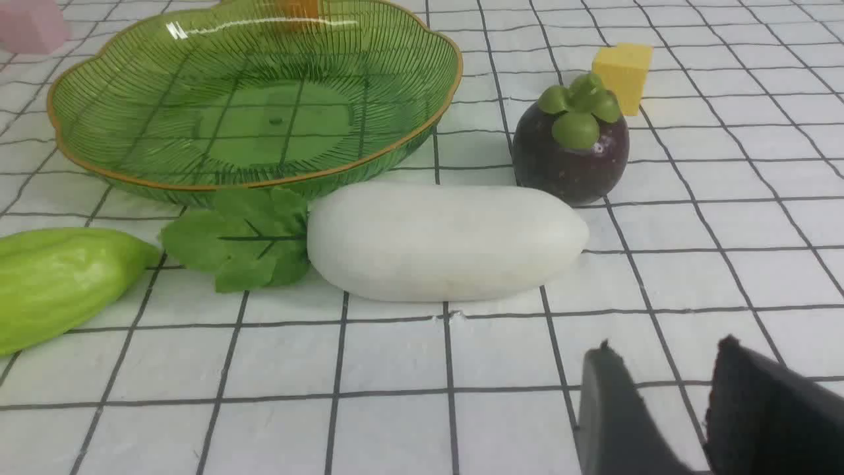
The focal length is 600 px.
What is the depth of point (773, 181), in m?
0.355
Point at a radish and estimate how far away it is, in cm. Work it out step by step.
Location: (403, 241)
Edge pixels: (162, 232), (582, 249)
Span in pixels = sqrt((582 - 162)**2 + (249 - 232)**2) = 420 px
Real span ~ 19.9 cm
Distance = focal length * real span / span in pixels = 600 * 19.9 / 420 = 28.4 cm
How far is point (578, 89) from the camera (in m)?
0.314
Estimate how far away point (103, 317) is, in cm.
28.4
